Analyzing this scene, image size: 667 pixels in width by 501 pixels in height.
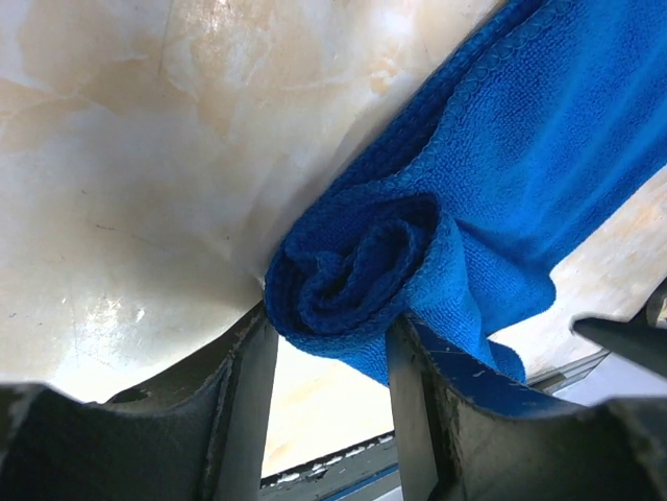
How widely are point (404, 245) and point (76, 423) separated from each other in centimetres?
10.7

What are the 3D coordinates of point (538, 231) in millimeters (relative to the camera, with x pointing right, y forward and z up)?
(89, 196, 8)

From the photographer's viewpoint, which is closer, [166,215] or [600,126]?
[166,215]

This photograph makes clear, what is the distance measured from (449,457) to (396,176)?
8.0cm

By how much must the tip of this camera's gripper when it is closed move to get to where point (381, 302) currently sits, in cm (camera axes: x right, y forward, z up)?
(1.6, -1.5, 0.4)

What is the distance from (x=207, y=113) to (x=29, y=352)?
0.245ft

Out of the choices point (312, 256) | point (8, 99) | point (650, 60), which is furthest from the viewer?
point (650, 60)

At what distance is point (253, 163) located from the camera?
110 millimetres

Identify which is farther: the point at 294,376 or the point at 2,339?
the point at 294,376

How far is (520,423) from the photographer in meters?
0.04

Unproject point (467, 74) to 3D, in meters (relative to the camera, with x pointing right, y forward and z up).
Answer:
(0.037, 0.123, 0.048)

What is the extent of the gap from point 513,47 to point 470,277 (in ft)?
0.27

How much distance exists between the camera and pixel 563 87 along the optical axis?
0.14 metres

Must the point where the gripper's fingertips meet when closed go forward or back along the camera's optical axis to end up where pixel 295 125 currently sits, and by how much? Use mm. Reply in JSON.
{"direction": "back", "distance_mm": 39}

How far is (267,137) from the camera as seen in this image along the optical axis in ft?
0.35

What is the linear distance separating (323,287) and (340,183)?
0.03 meters

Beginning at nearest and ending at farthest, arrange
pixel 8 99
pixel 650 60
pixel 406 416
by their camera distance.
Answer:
pixel 8 99 < pixel 406 416 < pixel 650 60

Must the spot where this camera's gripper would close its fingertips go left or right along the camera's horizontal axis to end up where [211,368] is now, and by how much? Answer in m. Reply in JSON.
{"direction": "left", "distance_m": 0.022}

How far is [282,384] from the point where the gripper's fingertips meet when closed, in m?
0.06

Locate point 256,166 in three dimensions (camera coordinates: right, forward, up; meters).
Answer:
(-0.019, 0.111, 0.021)

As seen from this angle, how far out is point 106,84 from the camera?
0.265 ft

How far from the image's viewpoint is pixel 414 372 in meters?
0.09

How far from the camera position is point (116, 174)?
9.3cm

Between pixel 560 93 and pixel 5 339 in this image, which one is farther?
pixel 560 93

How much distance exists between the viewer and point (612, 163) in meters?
0.19

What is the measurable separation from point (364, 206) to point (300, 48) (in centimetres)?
4.9

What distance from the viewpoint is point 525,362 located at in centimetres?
44.3
